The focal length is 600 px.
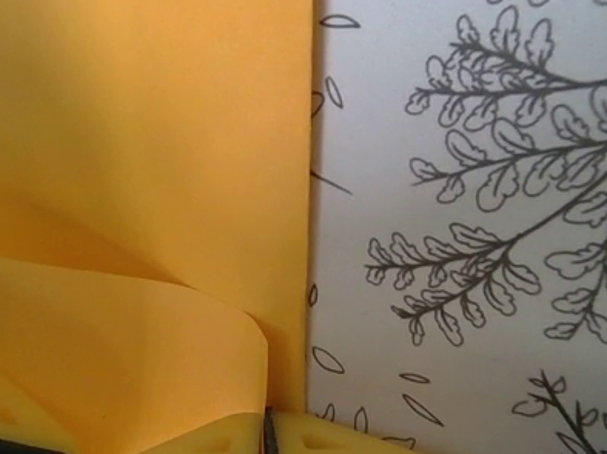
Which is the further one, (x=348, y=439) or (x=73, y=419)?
(x=73, y=419)

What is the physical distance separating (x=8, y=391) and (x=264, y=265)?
0.164ft

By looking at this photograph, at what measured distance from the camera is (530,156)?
0.062 metres

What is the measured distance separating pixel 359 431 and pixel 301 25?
0.180 ft

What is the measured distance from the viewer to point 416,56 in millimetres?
65

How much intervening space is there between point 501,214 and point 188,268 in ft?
0.154

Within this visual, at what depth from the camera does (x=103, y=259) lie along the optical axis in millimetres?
103

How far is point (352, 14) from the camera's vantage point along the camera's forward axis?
67mm

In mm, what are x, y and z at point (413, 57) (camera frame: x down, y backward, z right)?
(-18, -65, 12)

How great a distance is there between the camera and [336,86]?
7.1 cm

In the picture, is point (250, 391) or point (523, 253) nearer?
point (523, 253)

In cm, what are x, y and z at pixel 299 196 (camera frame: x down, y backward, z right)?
(-0.4, -7.8, -0.1)

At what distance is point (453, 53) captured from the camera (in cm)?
6.3

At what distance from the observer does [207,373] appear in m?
0.094

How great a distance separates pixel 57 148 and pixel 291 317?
0.050 metres

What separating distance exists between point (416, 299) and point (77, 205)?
0.200ft

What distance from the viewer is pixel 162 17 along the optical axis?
0.079 m

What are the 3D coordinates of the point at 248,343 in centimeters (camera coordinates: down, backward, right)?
(1.7, -8.8, -0.8)

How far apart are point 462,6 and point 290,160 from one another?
27 millimetres

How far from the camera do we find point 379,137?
0.230ft

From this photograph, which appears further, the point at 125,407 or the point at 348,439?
the point at 125,407
